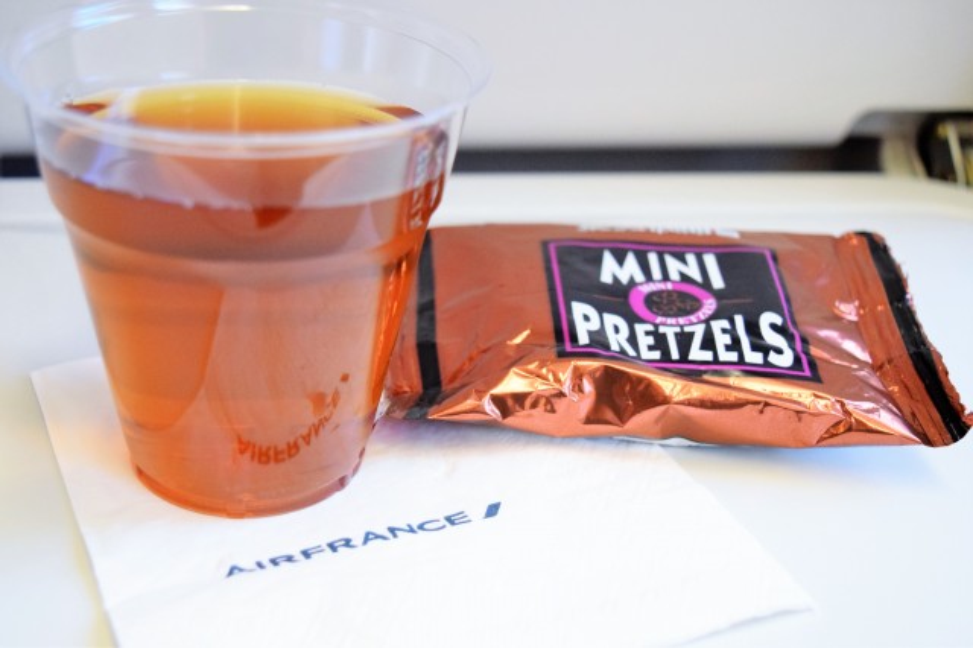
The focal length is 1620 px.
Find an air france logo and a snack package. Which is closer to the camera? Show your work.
Air france logo: pixel (364, 539), depth ≈ 31.4 cm
Snack package: pixel (672, 339), depth ≈ 36.1 cm
Compare the depths: 31.4 < 36.1
Answer: air france logo
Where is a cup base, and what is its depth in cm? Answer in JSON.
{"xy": [245, 501], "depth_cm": 31.7}
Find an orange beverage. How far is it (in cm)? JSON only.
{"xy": [247, 283], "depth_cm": 28.9}
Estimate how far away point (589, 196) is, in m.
0.48
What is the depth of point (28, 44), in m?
0.31
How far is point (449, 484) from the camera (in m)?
0.33
